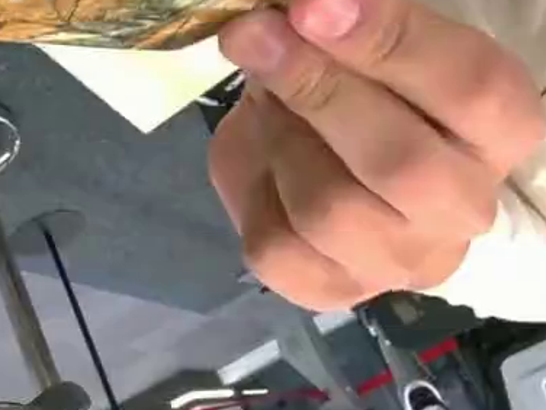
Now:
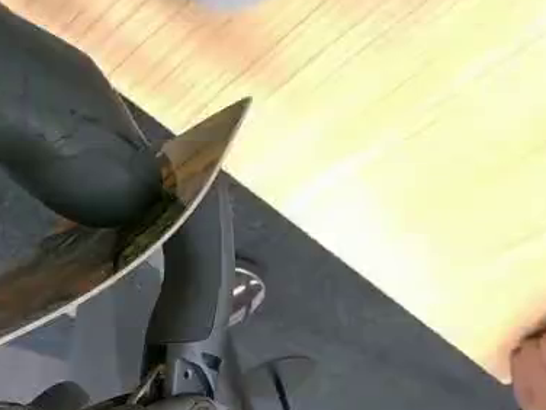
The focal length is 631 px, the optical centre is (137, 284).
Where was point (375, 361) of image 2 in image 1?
[138, 213]
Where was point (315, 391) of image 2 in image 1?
[87, 247]
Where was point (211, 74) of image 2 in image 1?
out of view
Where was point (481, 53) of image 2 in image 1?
out of view
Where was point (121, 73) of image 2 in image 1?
out of view
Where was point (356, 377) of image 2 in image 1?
[122, 230]
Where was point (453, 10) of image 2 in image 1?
out of view
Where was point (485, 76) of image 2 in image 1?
out of view
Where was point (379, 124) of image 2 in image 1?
out of view
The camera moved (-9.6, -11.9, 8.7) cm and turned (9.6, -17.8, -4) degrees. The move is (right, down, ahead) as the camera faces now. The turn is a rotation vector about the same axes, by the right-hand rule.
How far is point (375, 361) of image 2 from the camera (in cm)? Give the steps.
In image 1: (138, 213)
Lens distortion: small
Corrected for the turn = (138, 213) rotated by (-9.6, 17.8, 4) degrees = (342, 326)
Parallax in y = 326 - 361 = -35 px
Pixels from centre = 326 - 284 = 42 px
Depth = (focal length * move down - pixels from centre * move ahead) / parallax = (631 * (-11.9) - 42 * 8.7) / (-35) = (-7508.9 - 365.4) / (-35) = -7874.3 / (-35) = 225.0 cm
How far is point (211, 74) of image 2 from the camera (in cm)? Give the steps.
In image 1: out of view, so can't triangulate
Depth by eye ≈ 21.2 cm
